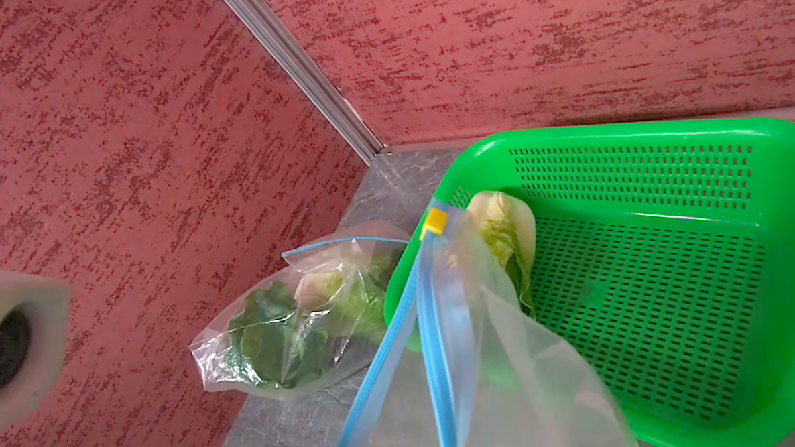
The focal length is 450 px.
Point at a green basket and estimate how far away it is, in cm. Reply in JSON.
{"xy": [686, 214], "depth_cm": 46.2}
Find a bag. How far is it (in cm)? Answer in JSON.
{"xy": [297, 334], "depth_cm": 48.9}
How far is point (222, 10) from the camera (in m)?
0.670
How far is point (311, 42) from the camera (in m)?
0.725
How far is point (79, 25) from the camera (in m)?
0.544
